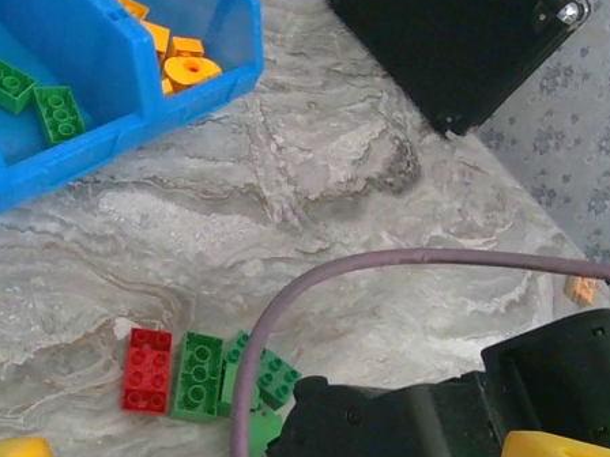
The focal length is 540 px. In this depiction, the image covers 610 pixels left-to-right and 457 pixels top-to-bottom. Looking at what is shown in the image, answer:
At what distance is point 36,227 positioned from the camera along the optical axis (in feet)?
1.383

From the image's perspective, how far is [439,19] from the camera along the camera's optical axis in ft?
2.272

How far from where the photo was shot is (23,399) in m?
0.348

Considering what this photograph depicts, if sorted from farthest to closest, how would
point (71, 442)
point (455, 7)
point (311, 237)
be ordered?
point (455, 7) > point (311, 237) > point (71, 442)

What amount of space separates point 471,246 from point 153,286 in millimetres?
389

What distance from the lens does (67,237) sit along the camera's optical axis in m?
0.429

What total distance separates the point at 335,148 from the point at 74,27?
30.9cm

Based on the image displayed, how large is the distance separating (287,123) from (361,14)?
0.247 m

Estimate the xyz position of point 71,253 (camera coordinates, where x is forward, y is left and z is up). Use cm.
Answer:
(42.3, 19.1, -2.0)

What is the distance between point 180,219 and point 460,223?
351mm

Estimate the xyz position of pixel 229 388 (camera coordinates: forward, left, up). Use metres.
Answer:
(0.386, 0.056, -0.119)

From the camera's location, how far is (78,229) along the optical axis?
438 mm

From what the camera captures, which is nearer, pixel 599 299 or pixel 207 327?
pixel 207 327

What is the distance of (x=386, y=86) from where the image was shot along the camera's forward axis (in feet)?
2.503

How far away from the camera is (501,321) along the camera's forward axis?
23.72 inches

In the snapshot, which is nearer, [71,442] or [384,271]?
[71,442]

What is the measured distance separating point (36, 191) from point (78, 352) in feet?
0.430

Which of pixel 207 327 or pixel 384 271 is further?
pixel 384 271

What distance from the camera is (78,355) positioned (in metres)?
0.380

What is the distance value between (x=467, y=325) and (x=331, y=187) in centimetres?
20.9

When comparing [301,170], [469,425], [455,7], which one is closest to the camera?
[469,425]

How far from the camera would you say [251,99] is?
2.049ft

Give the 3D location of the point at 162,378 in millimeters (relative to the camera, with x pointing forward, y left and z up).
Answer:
(379, 105, -110)
